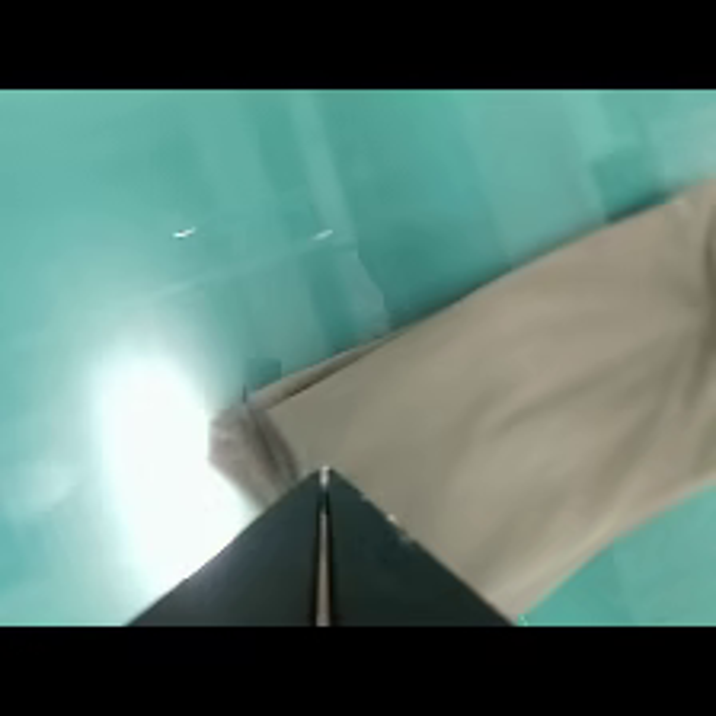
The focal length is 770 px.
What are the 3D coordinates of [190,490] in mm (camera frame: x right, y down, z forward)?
(-79, 66, 424)

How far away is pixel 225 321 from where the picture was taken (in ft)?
1.416

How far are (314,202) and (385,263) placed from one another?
53mm

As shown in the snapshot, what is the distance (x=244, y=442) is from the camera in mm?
427

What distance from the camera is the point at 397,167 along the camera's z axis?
441 millimetres

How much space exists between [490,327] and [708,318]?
130 millimetres

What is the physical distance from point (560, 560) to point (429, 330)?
0.500ft

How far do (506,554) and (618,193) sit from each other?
0.218 meters

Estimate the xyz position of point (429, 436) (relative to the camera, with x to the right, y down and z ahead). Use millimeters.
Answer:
(54, 37, 430)

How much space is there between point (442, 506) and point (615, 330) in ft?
0.470

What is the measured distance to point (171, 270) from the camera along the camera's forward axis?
42.8 centimetres

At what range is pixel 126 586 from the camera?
42.0 centimetres

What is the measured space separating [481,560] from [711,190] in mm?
255

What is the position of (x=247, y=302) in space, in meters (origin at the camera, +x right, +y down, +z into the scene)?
(-0.048, -0.039, 0.433)

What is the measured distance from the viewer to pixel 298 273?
0.437 m

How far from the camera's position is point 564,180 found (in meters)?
0.444

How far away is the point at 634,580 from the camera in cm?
44.8

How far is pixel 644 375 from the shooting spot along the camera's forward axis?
446 millimetres
